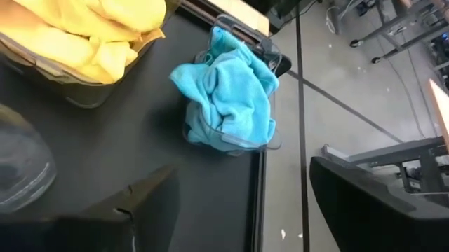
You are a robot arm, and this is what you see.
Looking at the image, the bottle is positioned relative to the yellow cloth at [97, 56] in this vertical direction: down.
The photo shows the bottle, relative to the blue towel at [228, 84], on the left.
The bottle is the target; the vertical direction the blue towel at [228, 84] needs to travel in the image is down.
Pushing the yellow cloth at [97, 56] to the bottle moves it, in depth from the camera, closer
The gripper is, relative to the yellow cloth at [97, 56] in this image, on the right.
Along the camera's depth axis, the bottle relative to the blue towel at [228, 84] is closer.
